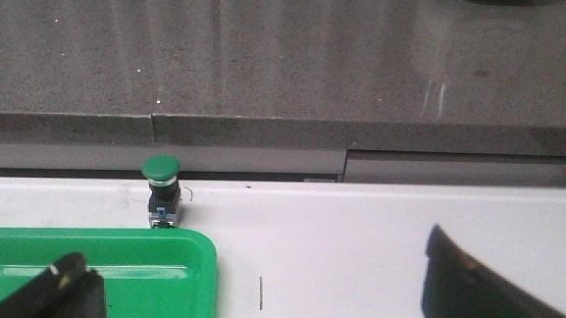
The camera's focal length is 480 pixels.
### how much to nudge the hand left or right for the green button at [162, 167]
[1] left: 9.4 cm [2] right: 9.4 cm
[1]

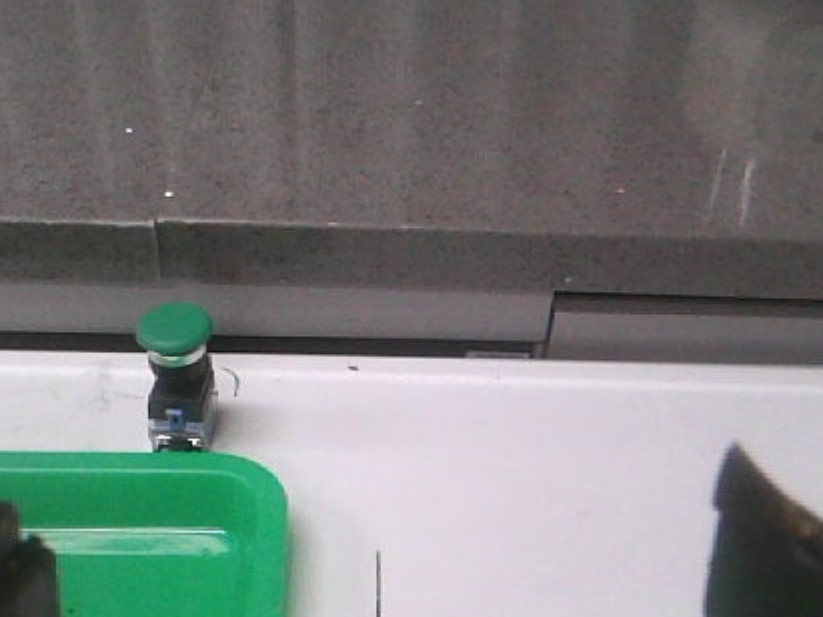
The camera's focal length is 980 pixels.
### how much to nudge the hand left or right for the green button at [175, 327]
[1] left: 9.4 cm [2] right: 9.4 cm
[1]

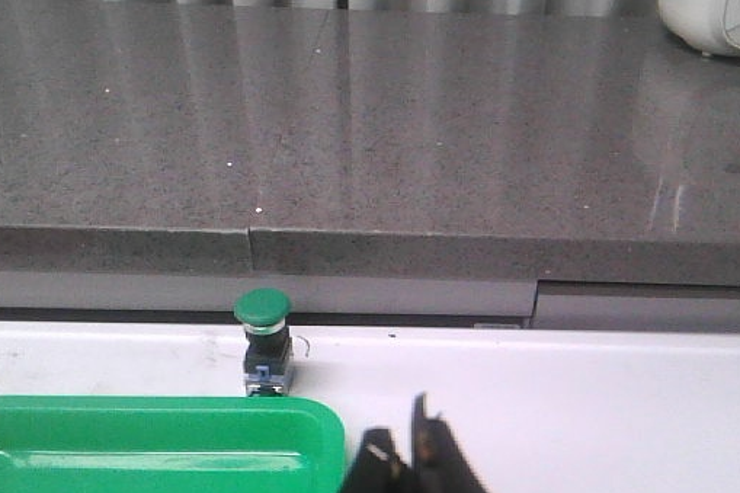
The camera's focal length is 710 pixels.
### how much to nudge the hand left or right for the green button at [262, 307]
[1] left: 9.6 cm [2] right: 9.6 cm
[1]

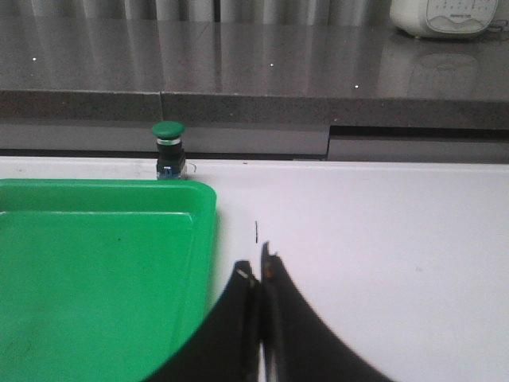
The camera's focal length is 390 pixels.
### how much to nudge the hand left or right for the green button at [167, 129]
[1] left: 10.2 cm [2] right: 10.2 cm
[1]

